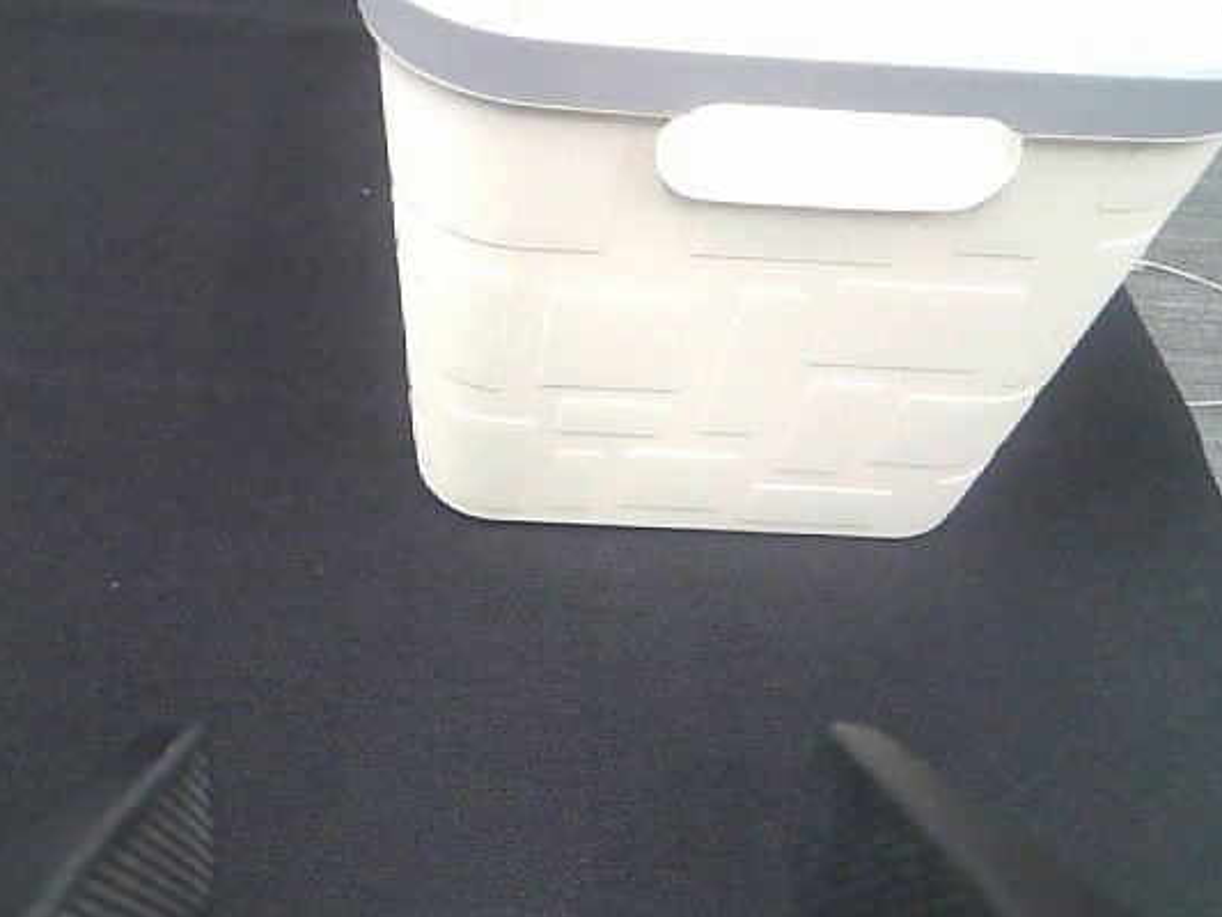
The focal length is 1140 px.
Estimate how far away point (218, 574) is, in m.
0.42
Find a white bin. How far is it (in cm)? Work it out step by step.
Pixel: (760, 299)
Opposite edges: (400, 269), (1131, 269)
Size in the image = 1131 - 400 = 731 px
True size ~ 20.8 cm
Distance from the camera = focal length * true size / size in the image = 1140 * 20.8 / 731 = 32.4 cm
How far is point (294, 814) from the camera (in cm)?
36.9
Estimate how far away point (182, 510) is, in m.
0.44
